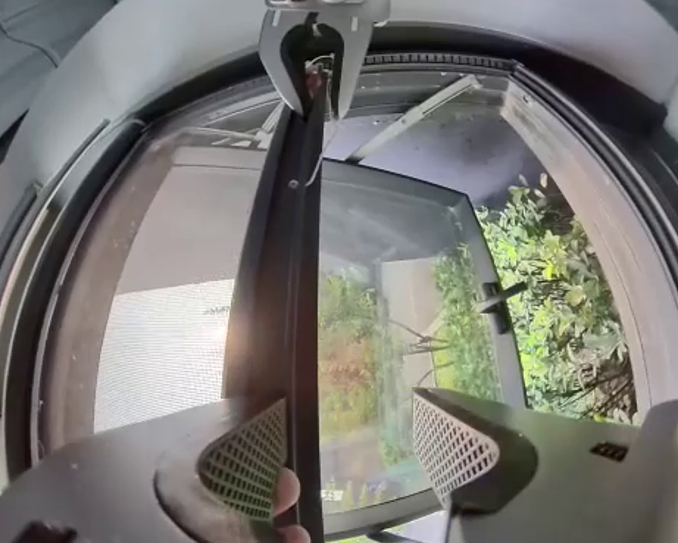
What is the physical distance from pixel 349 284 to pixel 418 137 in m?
0.432

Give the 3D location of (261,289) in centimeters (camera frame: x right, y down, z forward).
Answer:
(-4.4, 1.0, 12.3)

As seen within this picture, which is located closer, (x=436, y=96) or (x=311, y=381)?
(x=311, y=381)

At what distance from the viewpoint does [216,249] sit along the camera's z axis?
0.376 m

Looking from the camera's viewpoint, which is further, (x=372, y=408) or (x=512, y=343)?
(x=512, y=343)

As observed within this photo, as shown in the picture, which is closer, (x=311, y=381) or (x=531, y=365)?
(x=311, y=381)

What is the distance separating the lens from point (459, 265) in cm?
50.8

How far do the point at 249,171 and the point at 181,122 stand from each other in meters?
0.179

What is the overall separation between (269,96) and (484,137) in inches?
21.30

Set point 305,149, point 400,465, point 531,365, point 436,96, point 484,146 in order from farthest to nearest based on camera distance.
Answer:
point 484,146, point 531,365, point 436,96, point 400,465, point 305,149

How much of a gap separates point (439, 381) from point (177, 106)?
742mm

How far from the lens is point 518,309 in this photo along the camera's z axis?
48.9 cm

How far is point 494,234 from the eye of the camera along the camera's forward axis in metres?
0.588

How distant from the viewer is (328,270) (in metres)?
0.409

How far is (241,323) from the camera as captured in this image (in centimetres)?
11.6

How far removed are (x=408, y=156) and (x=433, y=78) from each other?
247 mm

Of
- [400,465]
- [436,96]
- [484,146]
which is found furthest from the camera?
[484,146]

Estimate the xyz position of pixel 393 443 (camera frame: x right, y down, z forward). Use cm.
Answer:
(8.3, 27.4, 29.2)

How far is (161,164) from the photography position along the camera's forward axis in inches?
15.67

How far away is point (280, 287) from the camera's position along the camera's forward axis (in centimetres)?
12.4

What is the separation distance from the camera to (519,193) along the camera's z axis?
44.5 centimetres

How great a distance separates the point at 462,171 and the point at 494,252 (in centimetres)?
26.9

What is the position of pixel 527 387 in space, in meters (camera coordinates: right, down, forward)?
(0.482, 0.299, 0.419)
